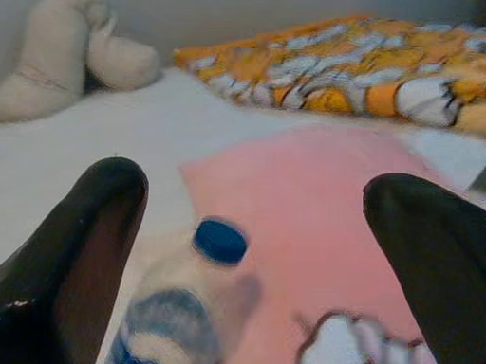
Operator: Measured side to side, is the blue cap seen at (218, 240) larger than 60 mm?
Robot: Nope
